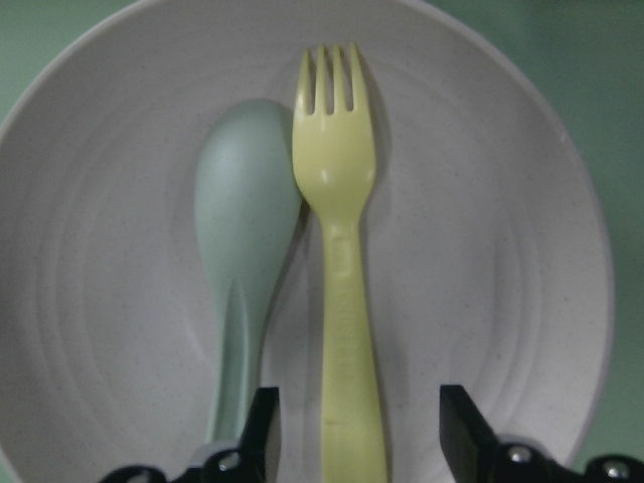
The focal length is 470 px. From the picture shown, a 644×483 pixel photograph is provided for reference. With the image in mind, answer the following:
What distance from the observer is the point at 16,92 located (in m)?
0.164

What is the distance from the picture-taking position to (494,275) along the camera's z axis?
15.9 cm

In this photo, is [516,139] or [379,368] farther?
[379,368]

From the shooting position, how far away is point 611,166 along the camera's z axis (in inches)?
6.34

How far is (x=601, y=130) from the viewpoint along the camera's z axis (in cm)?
16.0

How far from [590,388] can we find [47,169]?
0.183m

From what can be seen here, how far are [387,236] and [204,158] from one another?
0.067m

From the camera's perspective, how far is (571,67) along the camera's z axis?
0.522 feet

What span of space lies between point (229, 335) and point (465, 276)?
8.3 centimetres

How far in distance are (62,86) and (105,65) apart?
0.046 ft

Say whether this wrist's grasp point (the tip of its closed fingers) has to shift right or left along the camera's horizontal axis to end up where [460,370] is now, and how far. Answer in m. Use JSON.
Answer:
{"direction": "right", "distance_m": 0.036}

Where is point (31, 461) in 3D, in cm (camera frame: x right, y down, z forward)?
(-9.5, 7.1, 15.1)

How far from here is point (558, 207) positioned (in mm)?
143

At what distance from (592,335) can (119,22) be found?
16.9 cm

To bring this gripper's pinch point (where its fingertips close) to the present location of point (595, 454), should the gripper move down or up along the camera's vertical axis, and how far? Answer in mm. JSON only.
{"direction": "down", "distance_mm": 19}

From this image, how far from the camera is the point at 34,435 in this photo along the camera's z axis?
6.09 inches

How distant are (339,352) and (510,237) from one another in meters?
0.069

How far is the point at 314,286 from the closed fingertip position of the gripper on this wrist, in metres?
0.045

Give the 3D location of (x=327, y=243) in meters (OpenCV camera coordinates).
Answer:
(0.001, 0.000, 0.155)

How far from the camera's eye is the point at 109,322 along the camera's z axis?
0.540 feet

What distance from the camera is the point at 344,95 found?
0.149 m

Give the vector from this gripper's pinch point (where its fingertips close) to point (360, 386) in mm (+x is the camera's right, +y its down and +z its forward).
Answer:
(0, -10, -4)

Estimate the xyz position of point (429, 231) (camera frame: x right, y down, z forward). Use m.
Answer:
(0.036, -0.004, 0.161)
